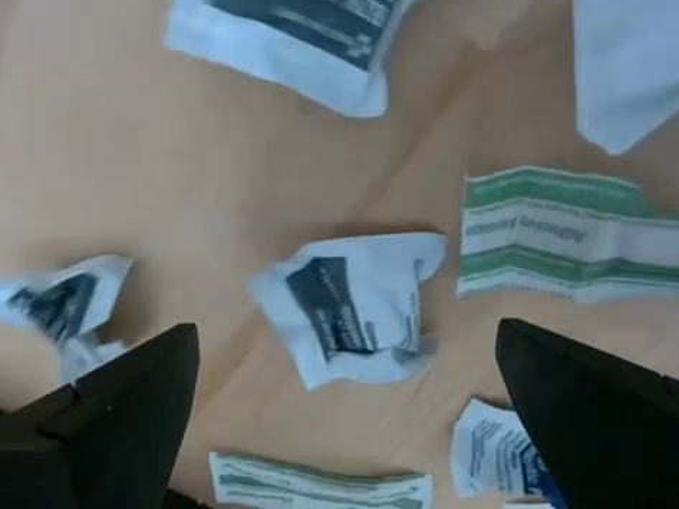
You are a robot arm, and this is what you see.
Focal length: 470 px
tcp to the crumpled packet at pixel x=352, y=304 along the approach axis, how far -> About 2.2 centimeters.
